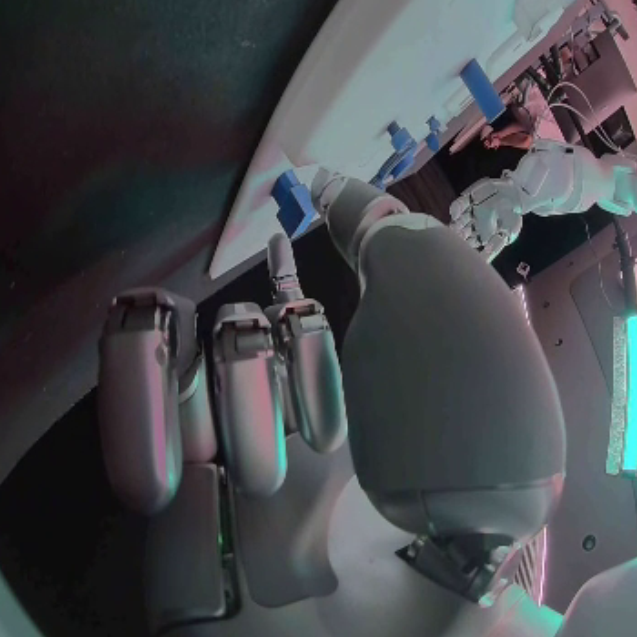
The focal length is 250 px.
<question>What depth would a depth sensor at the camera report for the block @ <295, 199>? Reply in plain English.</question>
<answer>The depth at the block @ <295, 199> is 0.121 m.</answer>
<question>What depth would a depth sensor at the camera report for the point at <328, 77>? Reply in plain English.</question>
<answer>The depth at the point at <328, 77> is 0.068 m.</answer>
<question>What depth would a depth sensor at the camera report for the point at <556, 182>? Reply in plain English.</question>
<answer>The depth at the point at <556, 182> is 0.233 m.</answer>
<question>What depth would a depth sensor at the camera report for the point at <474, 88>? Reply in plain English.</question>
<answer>The depth at the point at <474, 88> is 0.111 m.</answer>
